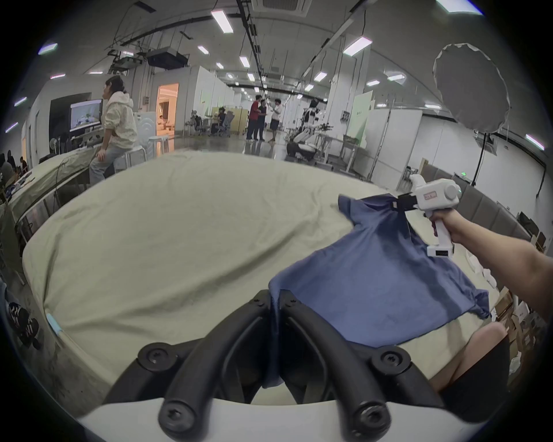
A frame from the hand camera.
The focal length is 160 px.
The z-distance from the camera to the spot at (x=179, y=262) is 0.23 meters.
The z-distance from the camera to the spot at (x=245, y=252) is 0.28 meters.
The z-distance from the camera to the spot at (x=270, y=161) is 0.94 meters.
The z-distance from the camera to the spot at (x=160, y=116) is 5.08 meters.
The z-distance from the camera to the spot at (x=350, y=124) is 3.66 meters.
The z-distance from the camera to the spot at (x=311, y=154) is 3.74 meters.
